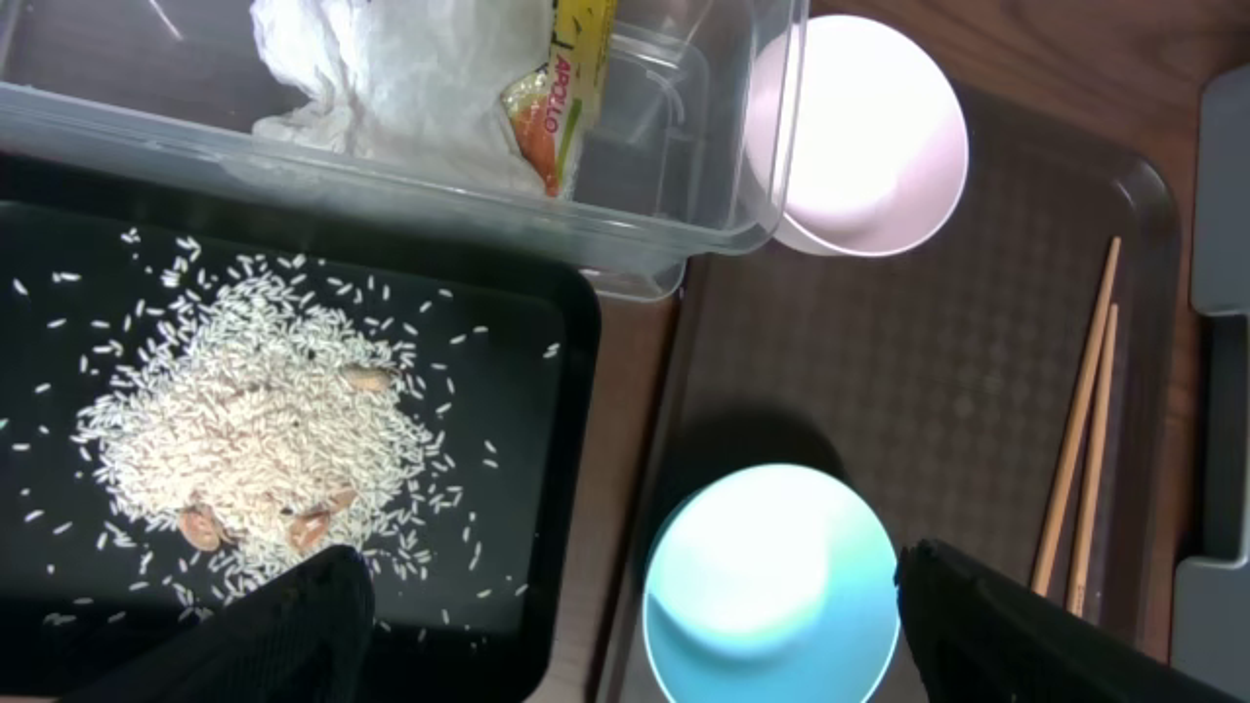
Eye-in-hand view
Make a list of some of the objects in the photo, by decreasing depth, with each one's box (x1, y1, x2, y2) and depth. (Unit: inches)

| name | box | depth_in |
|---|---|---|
| wooden chopstick | [1031, 238, 1121, 596] | 14.7 |
| wooden chopstick | [1066, 305, 1119, 617] | 14.5 |
| brown tray | [598, 88, 1180, 701] | 14.0 |
| light blue bowl | [643, 465, 900, 703] | 12.6 |
| black tray | [0, 158, 600, 701] | 11.9 |
| brown nut | [342, 365, 393, 393] | 11.3 |
| yellow snack packet | [502, 0, 615, 199] | 11.1 |
| clear plastic container | [0, 0, 809, 299] | 11.0 |
| brown nut | [289, 512, 332, 555] | 10.8 |
| white rice pile | [76, 273, 438, 596] | 10.8 |
| brown nut | [178, 506, 223, 553] | 10.5 |
| white plastic bag | [252, 0, 553, 193] | 10.1 |

